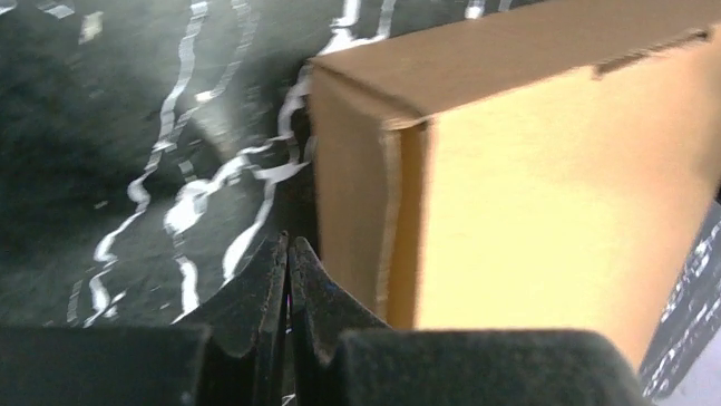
* **the cardboard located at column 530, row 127 separation from fingertips:** 78 mm
